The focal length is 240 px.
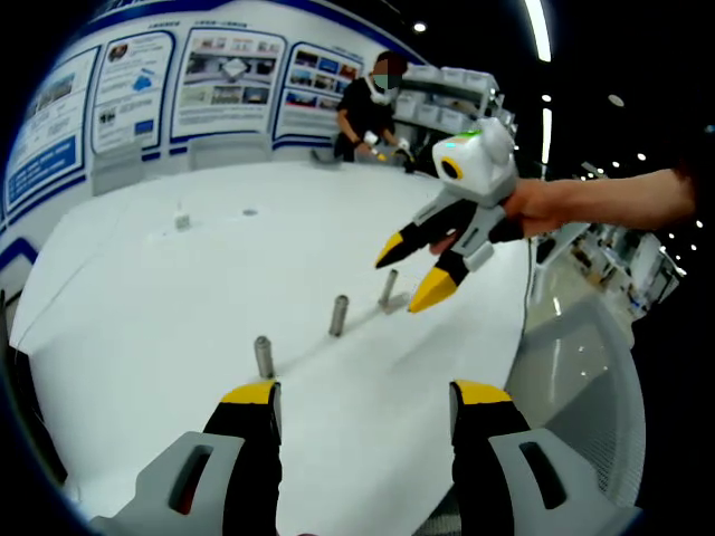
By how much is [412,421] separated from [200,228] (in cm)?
50.2

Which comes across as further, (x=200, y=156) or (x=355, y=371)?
(x=200, y=156)

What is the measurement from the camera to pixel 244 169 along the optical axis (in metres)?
0.856

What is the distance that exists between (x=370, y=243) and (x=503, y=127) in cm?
36.5

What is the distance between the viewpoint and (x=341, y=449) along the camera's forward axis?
168 millimetres

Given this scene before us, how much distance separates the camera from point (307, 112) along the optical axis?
6.620ft

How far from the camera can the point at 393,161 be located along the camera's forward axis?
1.798 m

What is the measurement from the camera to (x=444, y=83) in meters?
1.773

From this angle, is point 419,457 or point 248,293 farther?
point 248,293

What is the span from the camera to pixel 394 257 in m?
0.280

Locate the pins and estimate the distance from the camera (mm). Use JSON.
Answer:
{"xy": [339, 315], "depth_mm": 260}

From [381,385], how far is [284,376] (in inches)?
4.05

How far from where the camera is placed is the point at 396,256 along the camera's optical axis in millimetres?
279

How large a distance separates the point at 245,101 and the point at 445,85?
6.517 ft

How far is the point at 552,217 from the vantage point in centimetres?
19.7

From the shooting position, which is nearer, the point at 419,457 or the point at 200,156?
the point at 419,457

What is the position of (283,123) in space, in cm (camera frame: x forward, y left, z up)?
(192.1, 77.3, 148.8)

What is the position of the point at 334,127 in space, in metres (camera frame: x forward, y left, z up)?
(2.374, 0.309, 1.691)
